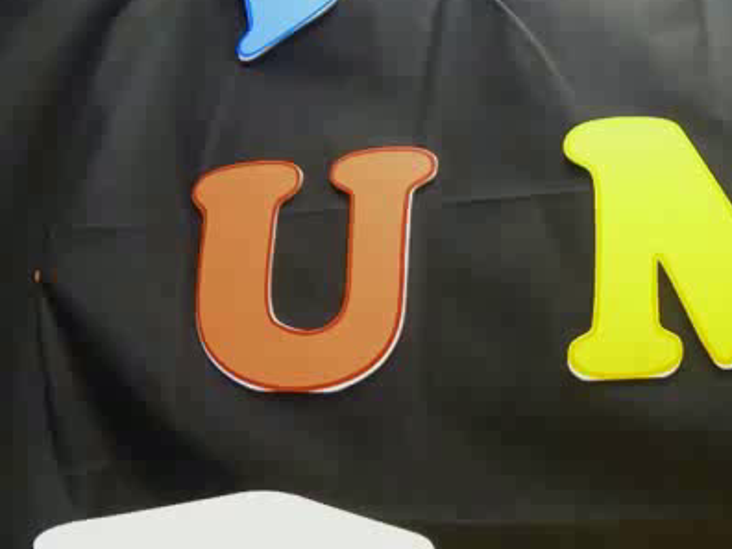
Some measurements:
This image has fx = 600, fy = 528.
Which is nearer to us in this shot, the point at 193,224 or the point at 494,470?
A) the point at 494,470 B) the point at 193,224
A
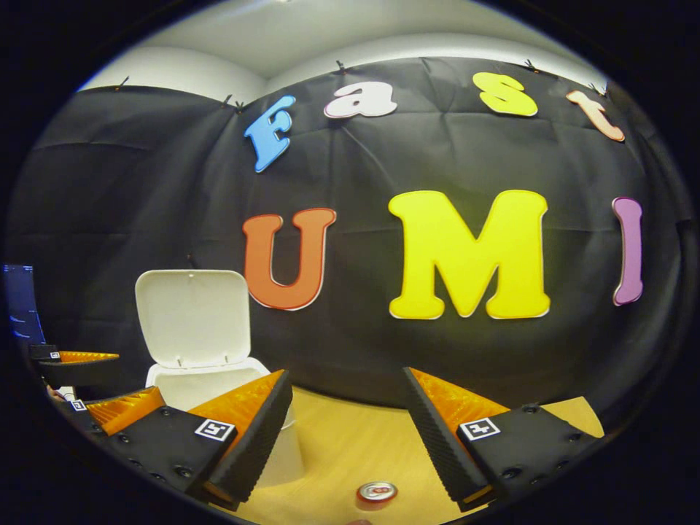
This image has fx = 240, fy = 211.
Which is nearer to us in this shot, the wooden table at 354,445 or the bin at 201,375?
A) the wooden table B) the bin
B
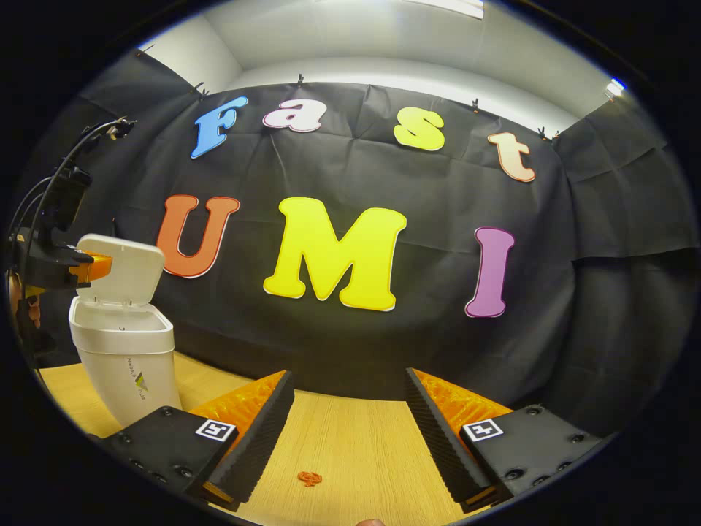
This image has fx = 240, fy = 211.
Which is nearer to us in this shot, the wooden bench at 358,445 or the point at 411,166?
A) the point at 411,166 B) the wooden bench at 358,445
B
